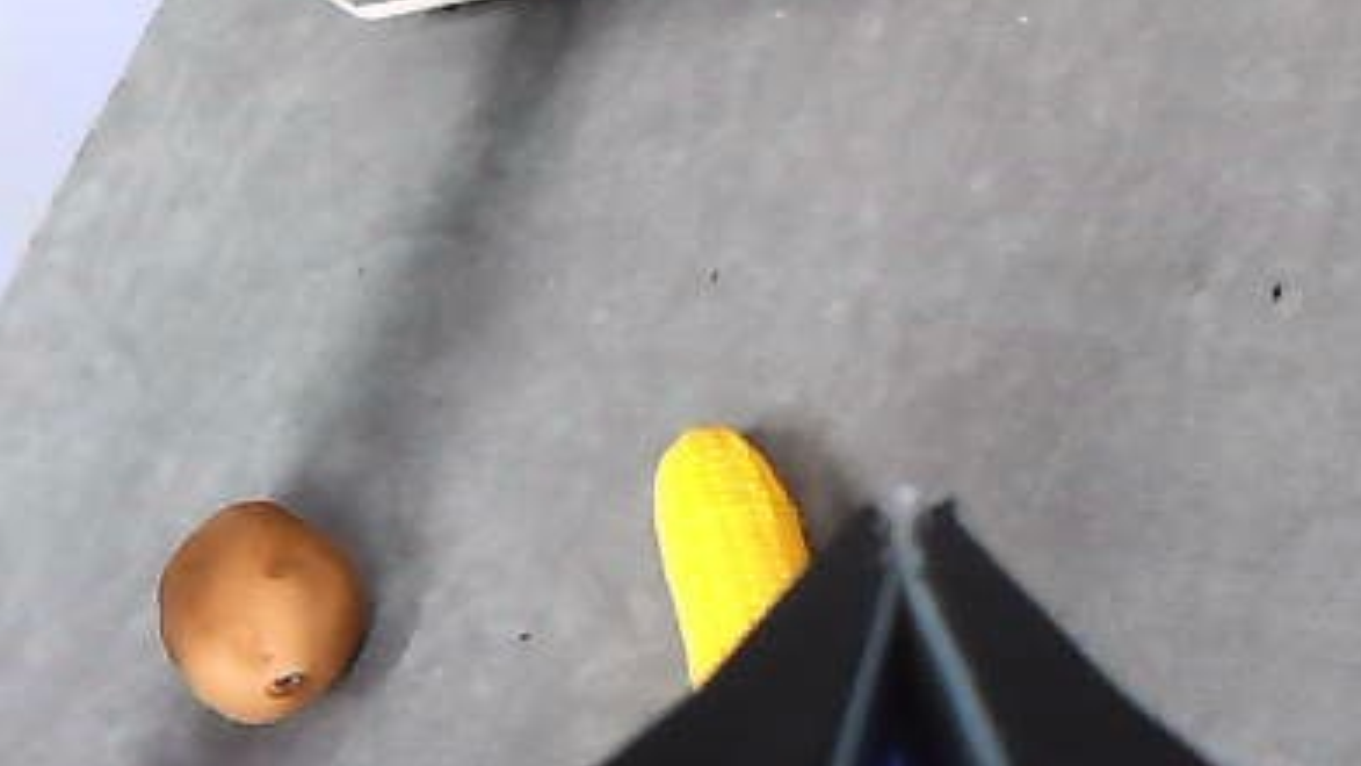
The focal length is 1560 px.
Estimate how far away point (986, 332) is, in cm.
47.4
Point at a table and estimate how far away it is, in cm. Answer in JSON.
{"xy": [1341, 102], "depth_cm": 44.2}
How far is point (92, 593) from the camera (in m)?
0.684
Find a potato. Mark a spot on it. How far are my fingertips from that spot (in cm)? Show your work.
Where the fingertips would meet: pixel (914, 537), depth ~ 13.4 cm
Potato: pixel (262, 611), depth ~ 53.6 cm
Forward = object depth - fingertip depth = 53.6 - 13.4 = 40.2 cm
Right of the fingertips ~ -22.2 cm
Down from the fingertips ~ 10.2 cm
Distance = sqrt(forward**2 + right**2 + down**2) = sqrt(40.2**2 + (-22.2)**2 + 10.2**2) = 47.0 cm
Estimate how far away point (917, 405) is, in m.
0.476
